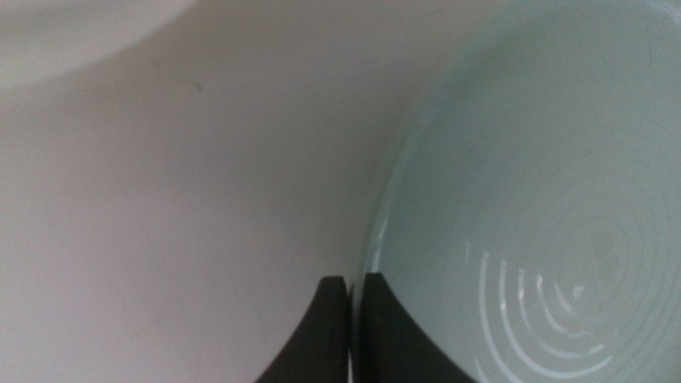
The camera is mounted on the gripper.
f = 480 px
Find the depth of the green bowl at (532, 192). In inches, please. The depth is 5 inches.
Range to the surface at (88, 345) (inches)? Depth: 5 inches.
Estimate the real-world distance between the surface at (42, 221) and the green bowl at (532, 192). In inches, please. About 5 inches.
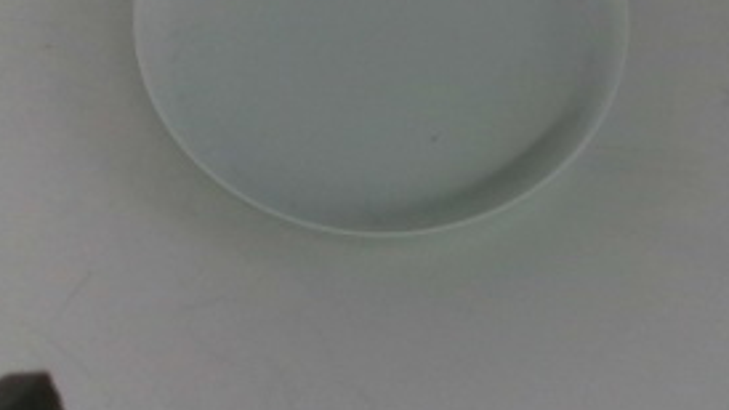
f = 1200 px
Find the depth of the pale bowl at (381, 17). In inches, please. The depth is 19 inches.
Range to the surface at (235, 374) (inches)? Depth: 16 inches.
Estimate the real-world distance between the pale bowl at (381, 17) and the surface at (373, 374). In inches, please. About 6 inches.
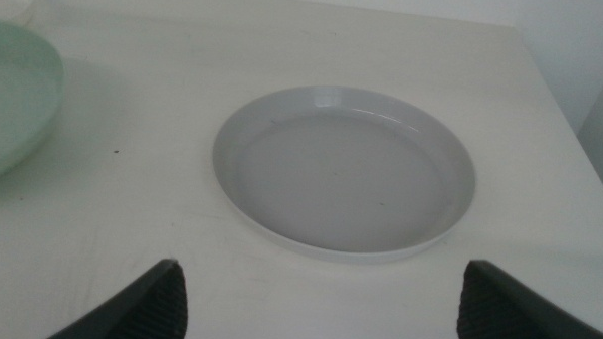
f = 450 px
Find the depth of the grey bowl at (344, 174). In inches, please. The depth is 13 inches.
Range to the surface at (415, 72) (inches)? Depth: 18 inches.
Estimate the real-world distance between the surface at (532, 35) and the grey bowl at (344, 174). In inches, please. About 16 inches.
